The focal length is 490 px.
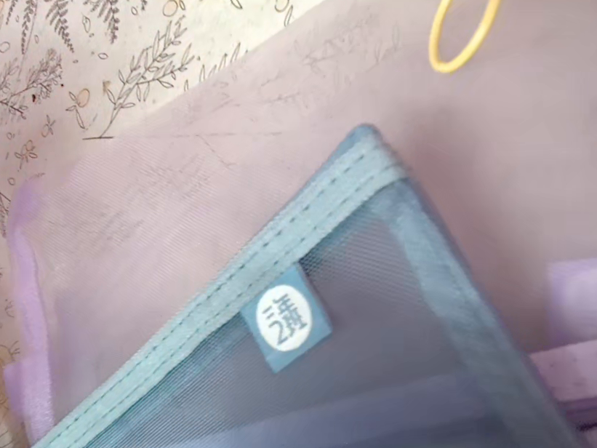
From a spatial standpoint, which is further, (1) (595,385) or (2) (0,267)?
(2) (0,267)

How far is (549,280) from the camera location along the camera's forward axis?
11.2 centimetres

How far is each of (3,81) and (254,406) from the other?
22.5 cm

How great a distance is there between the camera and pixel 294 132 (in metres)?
0.163

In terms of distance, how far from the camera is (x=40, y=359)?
0.208m

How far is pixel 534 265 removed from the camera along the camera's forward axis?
11.5cm

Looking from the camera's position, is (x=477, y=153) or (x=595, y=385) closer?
(x=595, y=385)

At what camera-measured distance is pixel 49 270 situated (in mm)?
218

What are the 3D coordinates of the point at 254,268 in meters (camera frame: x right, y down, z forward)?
(-0.012, 0.012, 0.138)

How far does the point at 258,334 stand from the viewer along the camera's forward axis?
0.140 meters

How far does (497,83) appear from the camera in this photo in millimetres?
131

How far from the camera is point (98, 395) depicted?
162 mm

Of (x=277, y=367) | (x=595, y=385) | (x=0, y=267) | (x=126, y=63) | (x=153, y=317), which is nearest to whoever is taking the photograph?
(x=595, y=385)

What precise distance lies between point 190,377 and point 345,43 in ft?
0.358

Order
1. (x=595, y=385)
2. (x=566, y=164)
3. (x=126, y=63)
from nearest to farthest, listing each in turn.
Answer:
1. (x=595, y=385)
2. (x=566, y=164)
3. (x=126, y=63)

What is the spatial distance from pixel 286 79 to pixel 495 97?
7.0 cm

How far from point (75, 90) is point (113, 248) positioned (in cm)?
7.9

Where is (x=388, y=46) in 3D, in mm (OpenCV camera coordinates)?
(27, -48, 151)

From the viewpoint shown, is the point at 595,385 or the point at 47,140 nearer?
the point at 595,385

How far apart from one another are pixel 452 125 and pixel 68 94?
0.182m

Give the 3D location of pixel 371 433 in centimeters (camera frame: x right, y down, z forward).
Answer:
(1.9, 5.2, 12.3)

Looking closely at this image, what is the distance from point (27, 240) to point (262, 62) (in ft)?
0.449

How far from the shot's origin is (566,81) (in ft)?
0.399
